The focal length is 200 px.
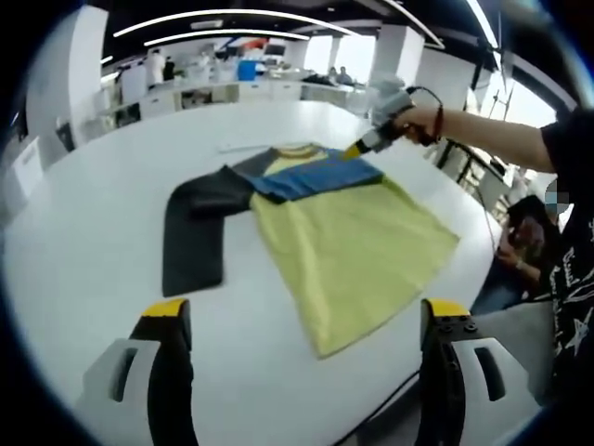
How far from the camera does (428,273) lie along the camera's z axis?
260 millimetres

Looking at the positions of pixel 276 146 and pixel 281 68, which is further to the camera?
pixel 281 68

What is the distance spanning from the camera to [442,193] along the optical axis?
1.546 ft

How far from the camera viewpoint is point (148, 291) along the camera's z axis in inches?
6.87

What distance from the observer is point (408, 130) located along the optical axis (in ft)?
0.98

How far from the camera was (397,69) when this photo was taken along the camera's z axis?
282.3 cm

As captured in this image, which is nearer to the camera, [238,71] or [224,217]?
[224,217]

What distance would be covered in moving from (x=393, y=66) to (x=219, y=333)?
4.68 metres

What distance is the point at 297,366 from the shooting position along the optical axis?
0.16 metres

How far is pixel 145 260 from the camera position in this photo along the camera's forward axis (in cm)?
20.2

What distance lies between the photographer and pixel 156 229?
242 millimetres

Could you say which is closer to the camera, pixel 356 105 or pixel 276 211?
pixel 276 211

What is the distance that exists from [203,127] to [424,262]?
713 millimetres

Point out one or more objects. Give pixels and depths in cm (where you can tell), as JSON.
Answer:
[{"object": "garment", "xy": [353, 243], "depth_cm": 28.3}, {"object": "dark grey sleeve", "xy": [194, 238], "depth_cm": 24.7}, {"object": "white table", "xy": [83, 242]}, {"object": "seated bystander", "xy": [520, 245]}]

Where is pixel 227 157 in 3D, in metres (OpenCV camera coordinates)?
(-0.178, -0.144, 0.421)

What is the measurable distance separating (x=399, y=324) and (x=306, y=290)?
0.13 m

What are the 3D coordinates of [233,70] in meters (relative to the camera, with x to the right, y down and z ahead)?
(-0.814, -1.707, 1.679)

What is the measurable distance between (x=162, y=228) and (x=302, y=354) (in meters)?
0.26
